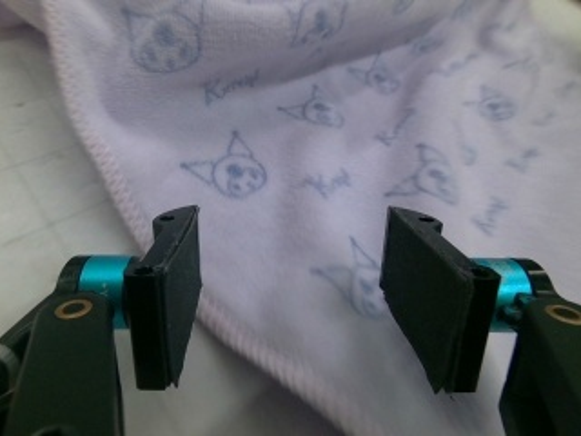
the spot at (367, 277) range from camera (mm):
108
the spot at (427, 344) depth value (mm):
79
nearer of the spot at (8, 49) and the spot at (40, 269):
spot at (40, 269)
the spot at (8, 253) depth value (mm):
97
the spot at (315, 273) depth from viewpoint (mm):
102
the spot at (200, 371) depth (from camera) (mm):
100
